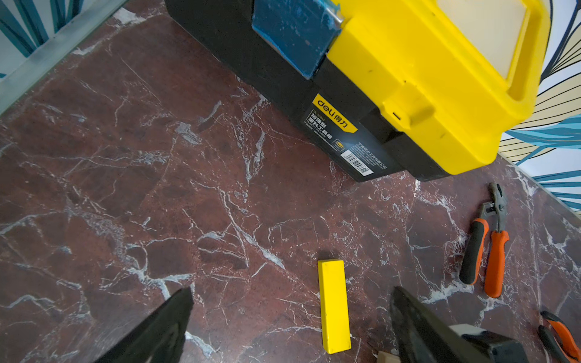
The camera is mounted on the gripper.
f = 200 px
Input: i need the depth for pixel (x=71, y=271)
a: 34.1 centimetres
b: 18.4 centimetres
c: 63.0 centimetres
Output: b
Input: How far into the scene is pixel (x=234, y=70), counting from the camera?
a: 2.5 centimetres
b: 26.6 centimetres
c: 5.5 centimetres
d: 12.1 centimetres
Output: b
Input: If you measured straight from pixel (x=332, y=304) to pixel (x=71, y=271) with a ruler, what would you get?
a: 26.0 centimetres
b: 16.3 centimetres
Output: a
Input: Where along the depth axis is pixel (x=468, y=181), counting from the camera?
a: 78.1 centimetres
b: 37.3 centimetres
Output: b
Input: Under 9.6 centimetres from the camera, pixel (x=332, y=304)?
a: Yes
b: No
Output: b
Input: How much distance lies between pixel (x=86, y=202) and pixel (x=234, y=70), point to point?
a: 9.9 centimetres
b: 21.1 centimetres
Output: b
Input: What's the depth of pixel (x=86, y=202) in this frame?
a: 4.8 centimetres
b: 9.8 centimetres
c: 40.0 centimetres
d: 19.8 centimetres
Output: d
